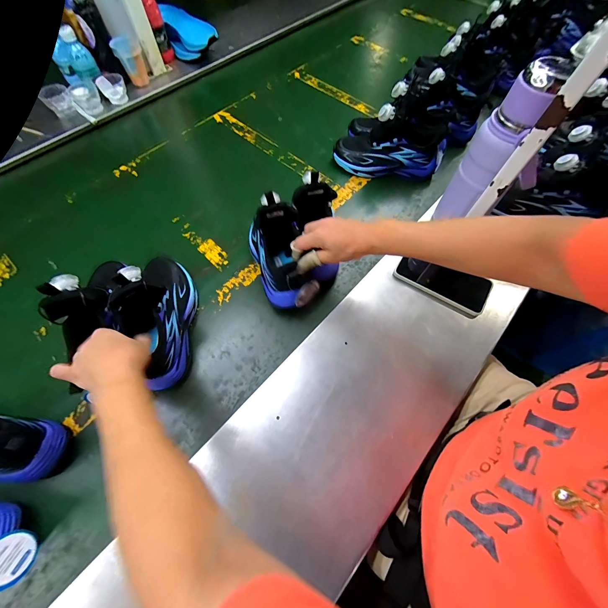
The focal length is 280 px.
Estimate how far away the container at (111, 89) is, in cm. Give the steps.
Opposite edges: (95, 85), (125, 85)
Actual size parallel to the image plane: about 7.9 cm
Apparent size = 125 - 95 = 30 px
Depth = focal length * actual size / apparent size = 280 * 7.9 / 30 = 73.7 cm
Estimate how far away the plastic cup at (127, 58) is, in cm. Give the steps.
Opposite edges: (116, 36), (147, 85)
Actual size parallel to the image plane: about 15.5 cm
Apparent size = sqrt((147 - 116)^2 + (85 - 36)^2) = 58 px
Depth = focal length * actual size / apparent size = 280 * 15.5 / 58 = 74.8 cm
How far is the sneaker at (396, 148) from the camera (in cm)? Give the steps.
Opposite edges: (334, 145), (444, 150)
Actual size parallel to the image plane: about 24.4 cm
Apparent size = sqrt((444 - 334)^2 + (150 - 145)^2) = 110 px
Depth = focal length * actual size / apparent size = 280 * 24.4 / 110 = 62.1 cm
